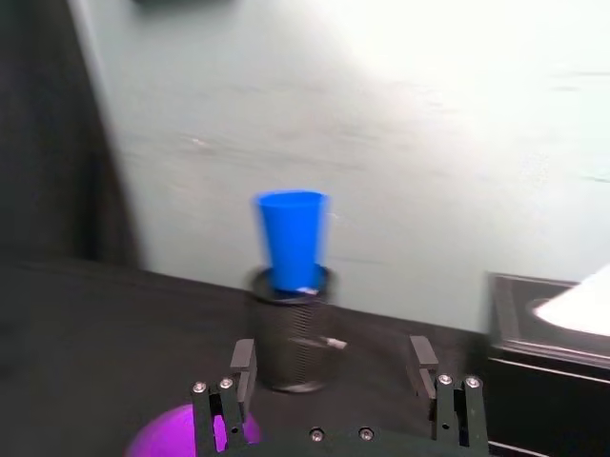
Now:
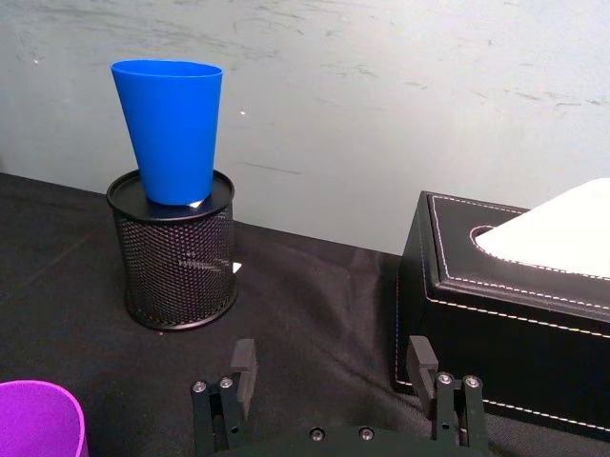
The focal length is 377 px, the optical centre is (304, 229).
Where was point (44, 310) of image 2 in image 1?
[196, 373]
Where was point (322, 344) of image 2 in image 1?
[410, 407]
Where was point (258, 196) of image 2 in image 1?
[351, 285]
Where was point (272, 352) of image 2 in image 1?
[367, 411]
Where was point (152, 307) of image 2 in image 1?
[273, 371]
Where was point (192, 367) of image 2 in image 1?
[304, 420]
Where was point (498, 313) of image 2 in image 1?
[554, 372]
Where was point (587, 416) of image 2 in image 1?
out of view
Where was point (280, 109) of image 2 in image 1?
[367, 209]
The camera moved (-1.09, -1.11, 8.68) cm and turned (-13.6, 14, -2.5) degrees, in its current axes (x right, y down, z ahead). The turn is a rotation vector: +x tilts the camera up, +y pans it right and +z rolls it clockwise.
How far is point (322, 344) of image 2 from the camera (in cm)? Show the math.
Match in image 1: (410, 407)
Lens distortion: small
Without the rotation = (410, 407) rotated by (13.6, -14, 2.5) degrees = (305, 305)
Parallax in y = 305 − 344 = -39 px
Pixels from centre = 305 − 229 = 76 px
Depth = (focal length × move down − pixels from centre × move ahead) / parallax = (377 × (-1.11) − 76 × 8.68) / (-39) = (-418.47 − 659.68) / (-39) = -1078.15 / (-39) = 27.6 cm
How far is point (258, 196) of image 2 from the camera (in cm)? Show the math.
Match in image 1: (351, 285)
Lens distortion: small
Without the rotation = (351, 285) rotated by (13.6, -14, 2.5) degrees = (257, 195)
Parallax in x = 257 − 258 = -1 px, too small to triangulate
Depth by eye ≈ 70.8 cm
